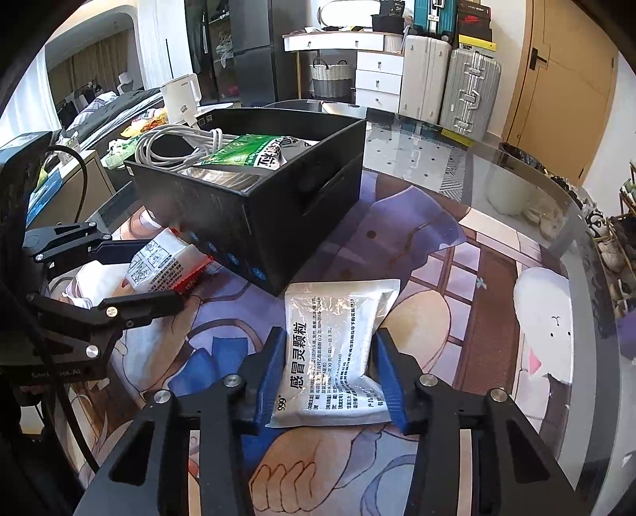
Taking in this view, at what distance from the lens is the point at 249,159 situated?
4.99 inches

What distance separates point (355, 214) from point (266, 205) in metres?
0.104

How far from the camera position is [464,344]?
127mm

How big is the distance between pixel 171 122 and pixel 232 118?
38.32 inches

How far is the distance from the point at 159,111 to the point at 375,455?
1.400 meters

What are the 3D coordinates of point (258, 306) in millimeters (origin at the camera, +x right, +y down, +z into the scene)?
(-42, 18, 143)

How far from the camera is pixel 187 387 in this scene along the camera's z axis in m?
0.110

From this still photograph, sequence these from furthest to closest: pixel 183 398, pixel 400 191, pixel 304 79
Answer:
pixel 304 79, pixel 400 191, pixel 183 398

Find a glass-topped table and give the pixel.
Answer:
[497,186]

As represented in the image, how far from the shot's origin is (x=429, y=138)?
349 mm

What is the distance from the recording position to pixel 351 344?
0.113 metres

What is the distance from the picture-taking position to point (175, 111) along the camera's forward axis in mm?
721

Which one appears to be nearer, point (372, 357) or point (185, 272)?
point (372, 357)

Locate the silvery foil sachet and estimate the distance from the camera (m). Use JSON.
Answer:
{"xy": [338, 354], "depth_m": 0.113}

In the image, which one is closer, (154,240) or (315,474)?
(315,474)

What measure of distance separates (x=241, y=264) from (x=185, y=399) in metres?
0.090

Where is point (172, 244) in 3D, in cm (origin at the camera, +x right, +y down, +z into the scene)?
(-10.2, -2.0, 13.6)

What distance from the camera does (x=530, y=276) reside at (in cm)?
15.7

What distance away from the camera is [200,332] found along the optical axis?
0.130 m

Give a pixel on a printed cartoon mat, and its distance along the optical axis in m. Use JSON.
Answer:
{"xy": [456, 277], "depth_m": 0.156}
